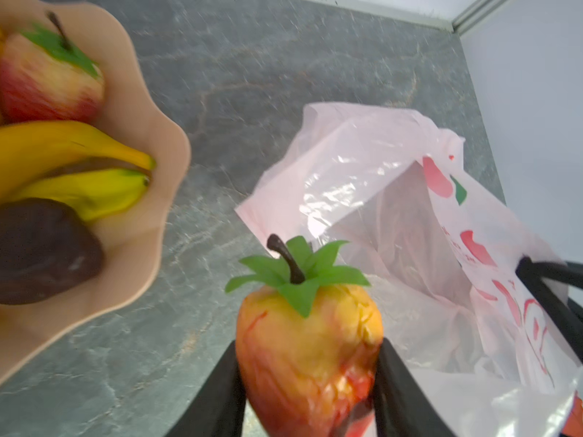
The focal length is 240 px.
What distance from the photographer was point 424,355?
1.180 feet

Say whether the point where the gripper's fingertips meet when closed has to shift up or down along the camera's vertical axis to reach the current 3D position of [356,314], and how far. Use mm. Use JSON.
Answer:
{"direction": "up", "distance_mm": 21}

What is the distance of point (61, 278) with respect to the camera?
0.523 feet

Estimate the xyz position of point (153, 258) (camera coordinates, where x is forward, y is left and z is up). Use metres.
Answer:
(0.177, 0.096, -0.026)

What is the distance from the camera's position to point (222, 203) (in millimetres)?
268

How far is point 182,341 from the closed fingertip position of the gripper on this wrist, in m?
0.185

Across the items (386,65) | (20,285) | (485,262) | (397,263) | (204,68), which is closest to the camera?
(20,285)

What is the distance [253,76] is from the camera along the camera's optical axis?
0.993 ft

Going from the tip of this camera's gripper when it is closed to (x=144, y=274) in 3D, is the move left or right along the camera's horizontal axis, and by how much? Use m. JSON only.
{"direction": "left", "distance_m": 0.104}

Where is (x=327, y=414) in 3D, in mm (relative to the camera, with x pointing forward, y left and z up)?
(68, -10, -50)

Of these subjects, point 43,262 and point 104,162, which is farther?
point 104,162

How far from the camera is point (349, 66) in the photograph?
37.7 cm

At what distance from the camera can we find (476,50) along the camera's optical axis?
22.33 inches

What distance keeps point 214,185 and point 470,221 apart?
0.827 feet

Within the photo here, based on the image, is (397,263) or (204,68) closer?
(204,68)

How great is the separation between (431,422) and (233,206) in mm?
243

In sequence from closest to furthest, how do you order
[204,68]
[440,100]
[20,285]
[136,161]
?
1. [20,285]
2. [136,161]
3. [204,68]
4. [440,100]

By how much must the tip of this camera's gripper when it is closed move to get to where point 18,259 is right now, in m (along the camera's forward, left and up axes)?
(0.050, 0.155, 0.029)

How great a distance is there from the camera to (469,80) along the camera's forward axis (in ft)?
1.788

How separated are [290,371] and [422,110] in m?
0.507

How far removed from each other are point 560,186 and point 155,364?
75.2 centimetres

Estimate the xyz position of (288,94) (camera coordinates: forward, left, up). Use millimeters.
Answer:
(322, 3, 152)

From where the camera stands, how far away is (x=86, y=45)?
0.613 feet

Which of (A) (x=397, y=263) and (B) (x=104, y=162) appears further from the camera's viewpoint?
(A) (x=397, y=263)

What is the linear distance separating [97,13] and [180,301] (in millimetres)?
220

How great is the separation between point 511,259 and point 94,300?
0.314 meters

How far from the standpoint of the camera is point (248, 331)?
0.251 feet
